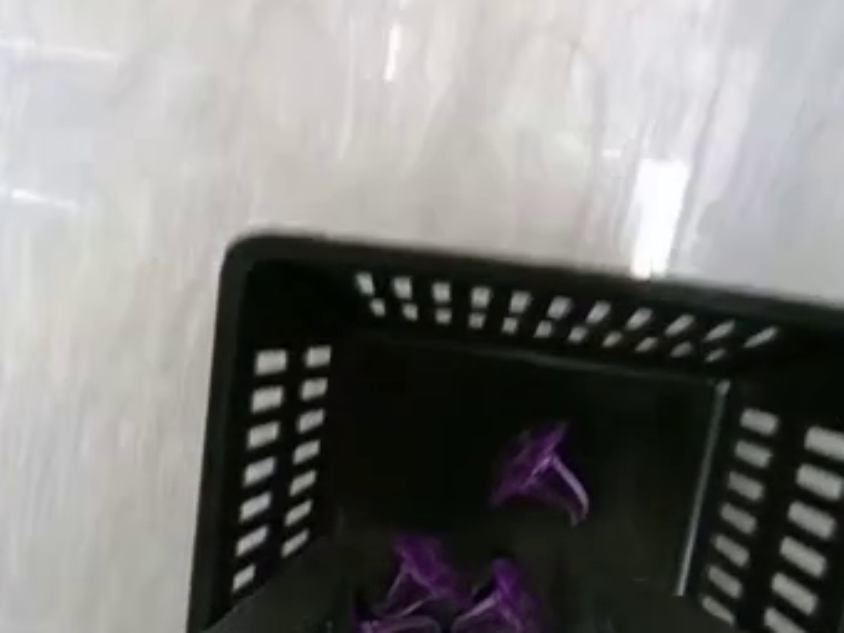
- Are my finger tips less than 14 cm off from the black basket at (738, 398)?
- Yep.
